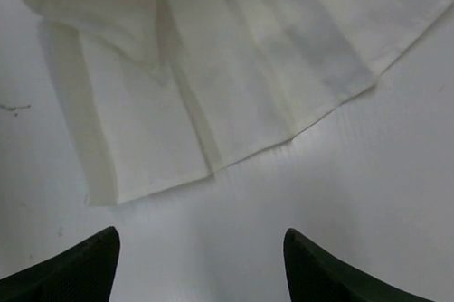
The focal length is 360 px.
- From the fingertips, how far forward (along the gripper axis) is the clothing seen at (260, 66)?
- 17.0 centimeters.
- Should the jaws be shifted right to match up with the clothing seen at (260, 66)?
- Yes.
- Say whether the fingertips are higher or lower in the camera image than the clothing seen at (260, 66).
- Lower.
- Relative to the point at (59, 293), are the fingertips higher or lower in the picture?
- Higher.
